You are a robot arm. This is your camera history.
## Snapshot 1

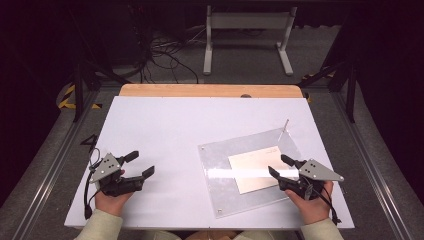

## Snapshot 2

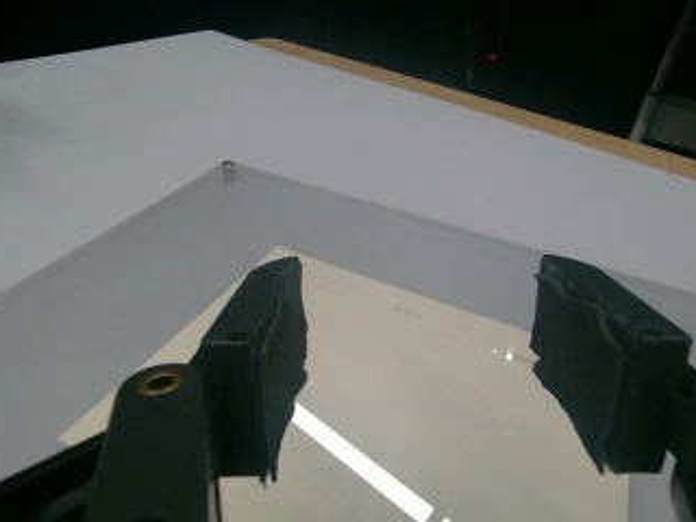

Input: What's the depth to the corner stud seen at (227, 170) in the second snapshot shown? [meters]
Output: About 0.326 metres.
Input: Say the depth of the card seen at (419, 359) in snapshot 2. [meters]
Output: About 0.200 metres.
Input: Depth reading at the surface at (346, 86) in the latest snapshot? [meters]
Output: About 0.492 metres.
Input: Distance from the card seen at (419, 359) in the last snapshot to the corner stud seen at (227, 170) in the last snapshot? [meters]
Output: About 0.197 metres.
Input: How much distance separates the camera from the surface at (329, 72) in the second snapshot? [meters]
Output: About 0.526 metres.
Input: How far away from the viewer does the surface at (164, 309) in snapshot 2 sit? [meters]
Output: About 0.222 metres.
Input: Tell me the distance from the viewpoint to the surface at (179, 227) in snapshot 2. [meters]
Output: About 0.277 metres.
